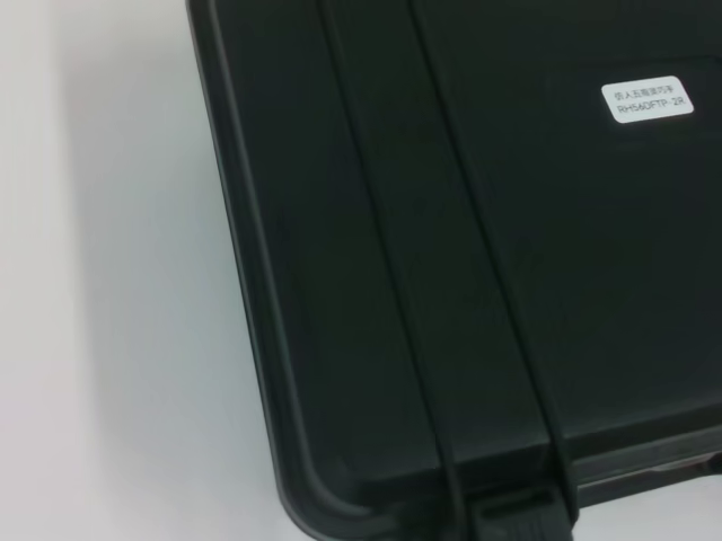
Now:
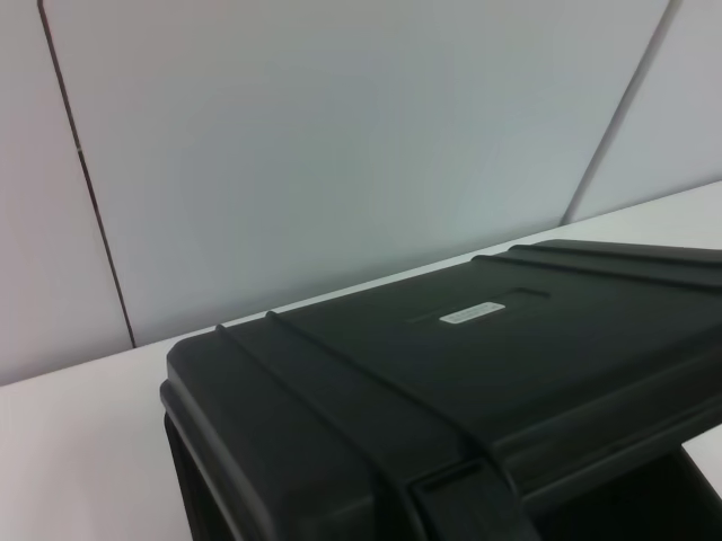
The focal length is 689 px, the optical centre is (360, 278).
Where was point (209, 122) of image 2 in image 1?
out of view
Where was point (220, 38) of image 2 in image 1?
out of view
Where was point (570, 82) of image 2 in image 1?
out of view
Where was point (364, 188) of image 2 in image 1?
out of view
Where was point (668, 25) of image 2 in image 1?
out of view
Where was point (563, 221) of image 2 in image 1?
out of view
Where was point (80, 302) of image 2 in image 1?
out of view
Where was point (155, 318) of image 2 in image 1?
out of view
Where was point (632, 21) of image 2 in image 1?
out of view
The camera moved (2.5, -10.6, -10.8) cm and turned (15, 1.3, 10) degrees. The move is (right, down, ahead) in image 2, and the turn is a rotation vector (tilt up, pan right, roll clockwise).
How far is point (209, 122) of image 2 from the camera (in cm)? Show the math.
Same point in image 1: out of view, so can't triangulate
Depth by eye ≈ 40.4 cm
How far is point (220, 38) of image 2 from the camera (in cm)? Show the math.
Same point in image 1: out of view, so can't triangulate
Depth by eye ≈ 37.1 cm
